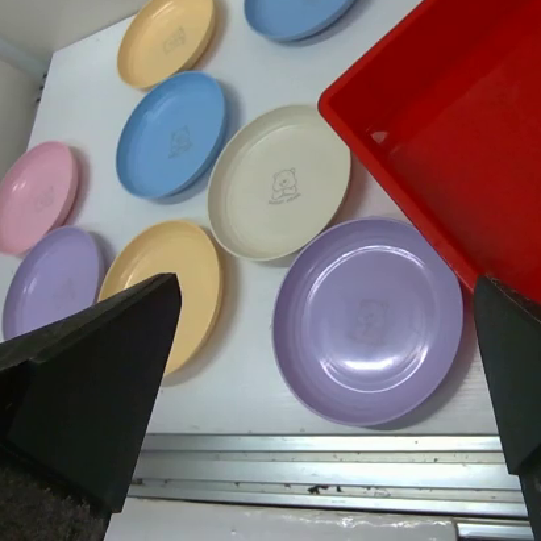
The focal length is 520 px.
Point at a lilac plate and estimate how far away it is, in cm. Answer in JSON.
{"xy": [367, 313], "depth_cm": 51.3}
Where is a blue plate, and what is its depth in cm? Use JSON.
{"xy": [171, 136], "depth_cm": 74.5}
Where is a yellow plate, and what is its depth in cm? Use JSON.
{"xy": [166, 37], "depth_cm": 83.8}
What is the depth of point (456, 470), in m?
0.431
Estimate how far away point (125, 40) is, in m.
0.851
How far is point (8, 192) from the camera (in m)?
0.874
